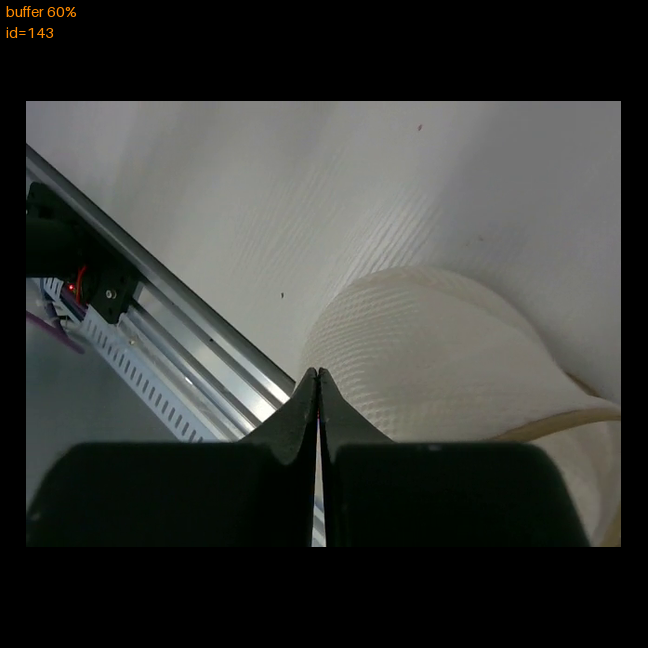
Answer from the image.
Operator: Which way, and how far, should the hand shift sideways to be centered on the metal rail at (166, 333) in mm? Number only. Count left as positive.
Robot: 152
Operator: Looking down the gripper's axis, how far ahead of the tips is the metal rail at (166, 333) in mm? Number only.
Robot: 150
